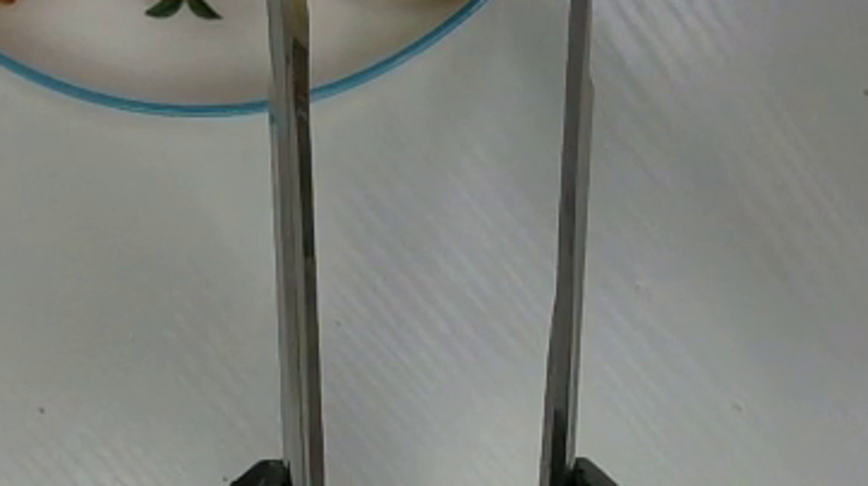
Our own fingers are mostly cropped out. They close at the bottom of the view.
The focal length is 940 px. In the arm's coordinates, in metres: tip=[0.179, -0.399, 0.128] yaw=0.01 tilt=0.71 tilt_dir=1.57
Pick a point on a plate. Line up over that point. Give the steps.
Plate: at (77, 37)
Going straight down, the gripper lands at: (427, 367)
Offset right in the image: about -0.087 m
Offset up in the image: about 0.088 m
Image right, in the arm's axes = (cos(yaw), sin(yaw)) = (cos(0.01), sin(0.01)) = (1.000, 0.010)
Image up, in the arm's axes = (-sin(yaw), cos(yaw)) = (-0.010, 1.000)
Move = offset right * image right + offset up * image up = -0.087 * (1.000, 0.010) + 0.088 * (-0.010, 1.000) = (-0.088, 0.087) m
New position = tip + move = (0.179, -0.399) + (-0.088, 0.087) = (0.091, -0.312) m
Length of the move = sqrt((-0.088)^2 + 0.087^2) = 0.124 m
Lined up to begin with (within 0.02 m)? 0.124 >= 0.02, so no
